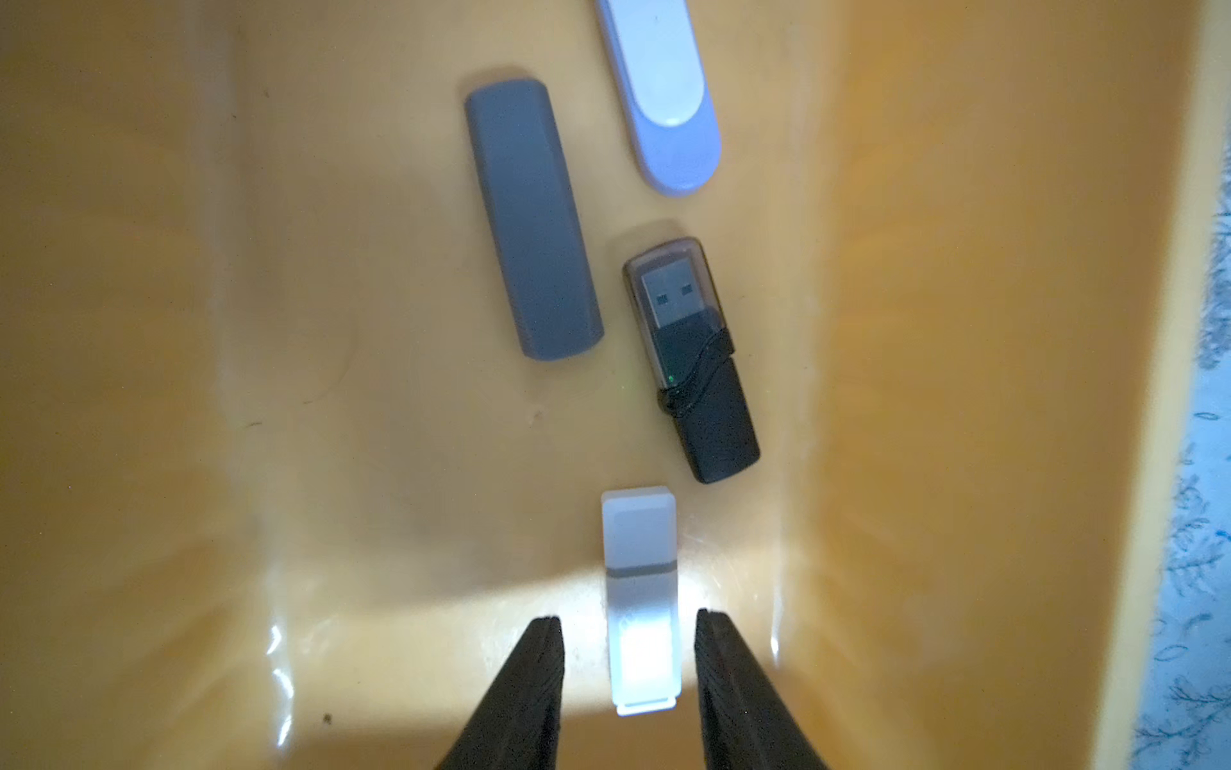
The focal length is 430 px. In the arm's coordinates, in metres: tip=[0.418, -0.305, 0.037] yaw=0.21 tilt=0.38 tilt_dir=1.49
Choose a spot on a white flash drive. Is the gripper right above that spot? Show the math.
White flash drive: at (639, 553)
Where the gripper would land: (615, 593)
Error right in the picture ≈ 0.006 m
Error up in the picture ≈ 0.010 m
Picture right, in the arm's axes = (cos(yaw), sin(yaw)) = (cos(0.21), sin(0.21)) = (0.978, 0.208)
Picture up, in the arm's axes = (-sin(yaw), cos(yaw)) = (-0.208, 0.978)
Move = error right * picture right + error up * picture up = 0.006 * (0.978, 0.208) + 0.010 * (-0.208, 0.978) = (0.004, 0.011) m
New position = tip + move = (0.418, -0.305) + (0.004, 0.011) = (0.422, -0.294) m
Distance to move = sqrt(0.004^2 + 0.011^2) = 0.012 m
Lined up (within 0.02 m)? 0.012 < 0.02, so yes
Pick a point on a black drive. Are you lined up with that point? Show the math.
Black drive: at (706, 393)
Where the gripper would land: (615, 593)
Error right in the picture ≈ 0.021 m
Error up in the picture ≈ 0.049 m
Picture right, in the arm's axes = (cos(yaw), sin(yaw)) = (cos(0.21), sin(0.21)) = (0.978, 0.208)
Picture up, in the arm's axes = (-sin(yaw), cos(yaw)) = (-0.208, 0.978)
Move = error right * picture right + error up * picture up = 0.021 * (0.978, 0.208) + 0.049 * (-0.208, 0.978) = (0.010, 0.052) m
New position = tip + move = (0.418, -0.305) + (0.010, 0.052) = (0.428, -0.253) m
Distance to move = sqrt(0.010^2 + 0.052^2) = 0.053 m
Lined up (within 0.02 m)? 0.053 >= 0.02, so no
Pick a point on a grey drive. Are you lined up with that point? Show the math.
Grey drive: at (530, 219)
Where the gripper would land: (615, 593)
Error right in the picture ≈ -0.019 m
Error up in the picture ≈ 0.084 m
Picture right, in the arm's axes = (cos(yaw), sin(yaw)) = (cos(0.21), sin(0.21)) = (0.978, 0.208)
Picture up, in the arm's axes = (-sin(yaw), cos(yaw)) = (-0.208, 0.978)
Move = error right * picture right + error up * picture up = -0.019 * (0.978, 0.208) + 0.084 * (-0.208, 0.978) = (-0.036, 0.078) m
New position = tip + move = (0.418, -0.305) + (-0.036, 0.078) = (0.382, -0.227) m
Distance to move = sqrt((-0.036)^2 + 0.078^2) = 0.086 m
Lined up (within 0.02 m)? 0.086 >= 0.02, so no
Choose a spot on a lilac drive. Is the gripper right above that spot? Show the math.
Lilac drive: at (665, 101)
Where the gripper would land: (615, 593)
Error right in the picture ≈ 0.010 m
Error up in the picture ≈ 0.107 m
Picture right, in the arm's axes = (cos(yaw), sin(yaw)) = (cos(0.21), sin(0.21)) = (0.978, 0.208)
Picture up, in the arm's axes = (-sin(yaw), cos(yaw)) = (-0.208, 0.978)
Move = error right * picture right + error up * picture up = 0.010 * (0.978, 0.208) + 0.107 * (-0.208, 0.978) = (-0.012, 0.107) m
New position = tip + move = (0.418, -0.305) + (-0.012, 0.107) = (0.406, -0.198) m
Distance to move = sqrt((-0.012)^2 + 0.107^2) = 0.108 m
Lined up (within 0.02 m)? 0.108 >= 0.02, so no
